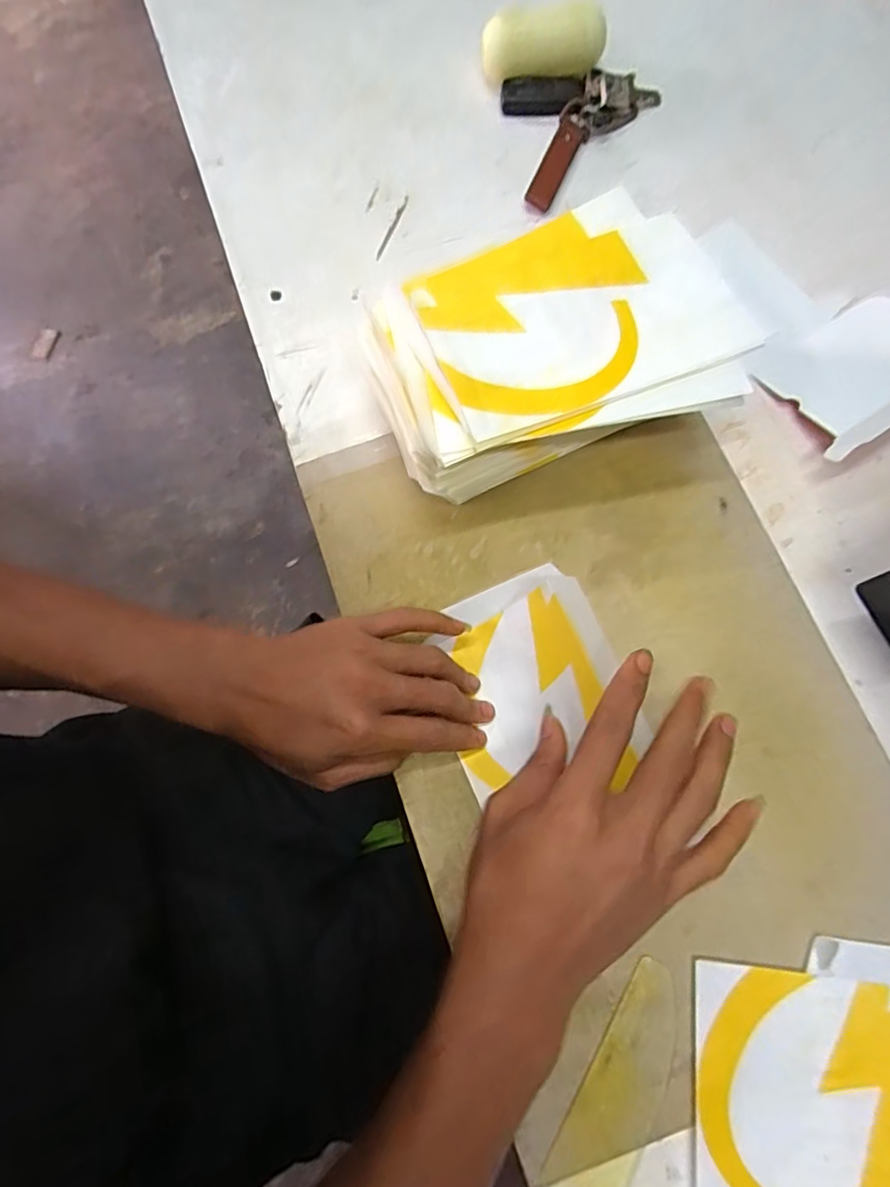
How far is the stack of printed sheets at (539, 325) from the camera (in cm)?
36.5
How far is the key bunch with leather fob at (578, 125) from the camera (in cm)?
44.0
